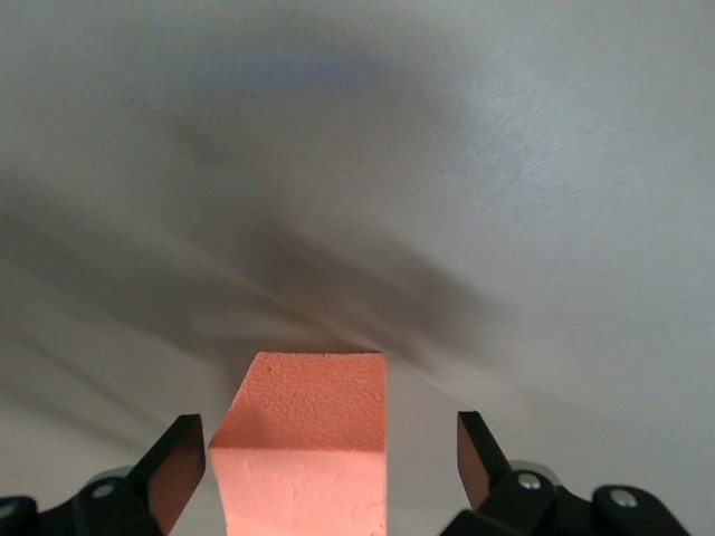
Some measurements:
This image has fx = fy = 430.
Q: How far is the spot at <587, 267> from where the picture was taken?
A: around 16.8 cm
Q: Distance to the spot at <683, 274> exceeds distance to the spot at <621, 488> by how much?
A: around 6.4 cm
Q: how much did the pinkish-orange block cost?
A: i can't tell what the block cost from a photo.
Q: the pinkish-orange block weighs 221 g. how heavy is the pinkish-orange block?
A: 221 g
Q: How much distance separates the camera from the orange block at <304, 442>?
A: around 13.4 cm
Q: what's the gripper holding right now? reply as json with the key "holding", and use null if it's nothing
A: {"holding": null}
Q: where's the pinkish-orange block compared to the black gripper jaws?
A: between the two jaws
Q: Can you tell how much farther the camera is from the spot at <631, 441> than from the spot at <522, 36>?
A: around 5.1 cm
